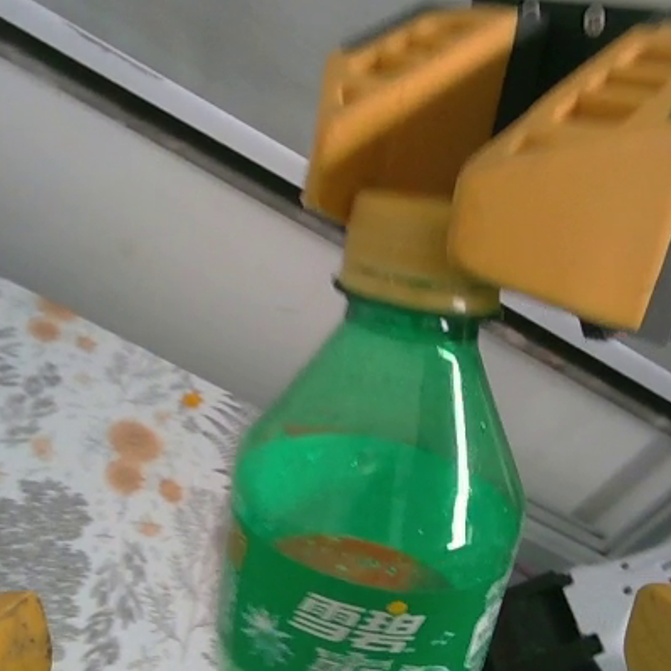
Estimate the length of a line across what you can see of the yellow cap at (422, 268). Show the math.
Physical size ~ 1.8 cm
Endpoints: (416, 308), (434, 198)
Apparent size = sqrt((434 - 416)**2 + (308 - 198)**2) = 111 px
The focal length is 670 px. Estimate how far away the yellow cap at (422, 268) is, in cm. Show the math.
Distance = focal length * physical size / apparent size = 670 * 1.8 / 111 = 10.9 cm
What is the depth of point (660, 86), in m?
0.110
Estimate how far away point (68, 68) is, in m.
0.642
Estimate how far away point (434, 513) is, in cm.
11.2
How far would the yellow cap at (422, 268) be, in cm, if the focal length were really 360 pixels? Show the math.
Distance = focal length * physical size / apparent size = 360 * 1.8 / 111 = 5.8 cm
